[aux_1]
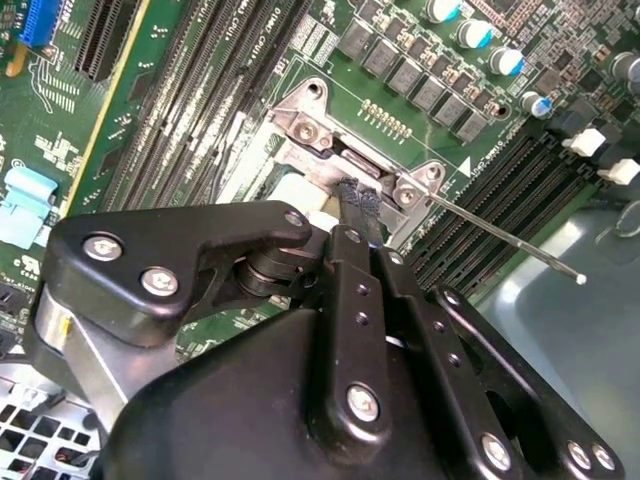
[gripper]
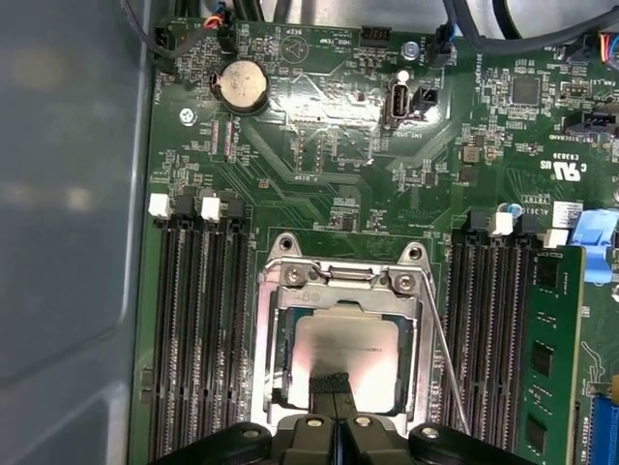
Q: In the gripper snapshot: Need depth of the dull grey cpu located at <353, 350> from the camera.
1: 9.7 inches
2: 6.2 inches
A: 2
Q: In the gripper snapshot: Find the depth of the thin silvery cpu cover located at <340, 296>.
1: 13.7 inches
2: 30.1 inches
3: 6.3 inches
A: 3
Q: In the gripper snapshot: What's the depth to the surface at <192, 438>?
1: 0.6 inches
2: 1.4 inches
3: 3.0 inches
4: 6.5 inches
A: 4
